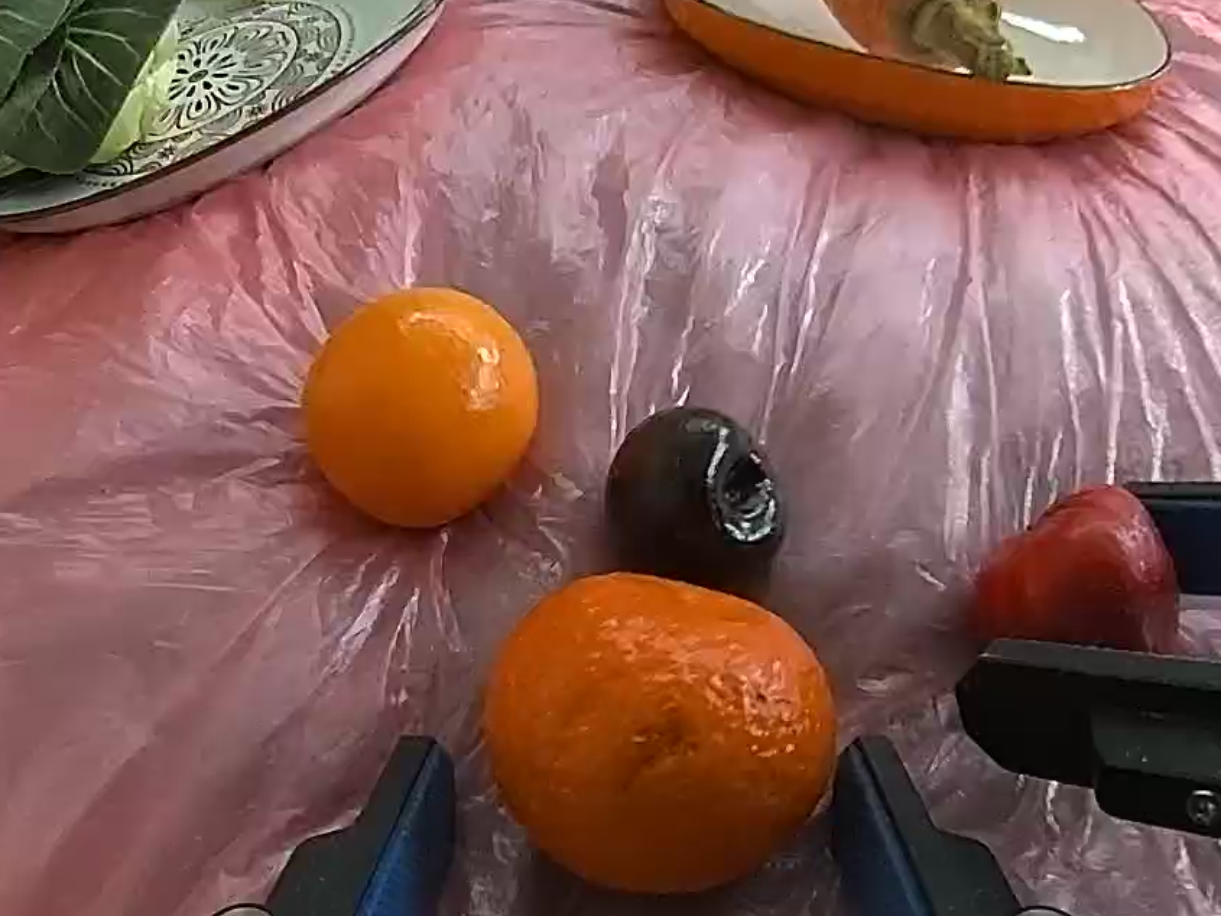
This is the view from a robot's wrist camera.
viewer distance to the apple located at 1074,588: 11.1 cm
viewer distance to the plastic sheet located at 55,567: 12.0 cm
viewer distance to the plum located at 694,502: 12.4 cm
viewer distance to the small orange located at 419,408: 12.6 cm
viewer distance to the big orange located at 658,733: 9.5 cm
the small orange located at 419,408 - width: 3.7 cm
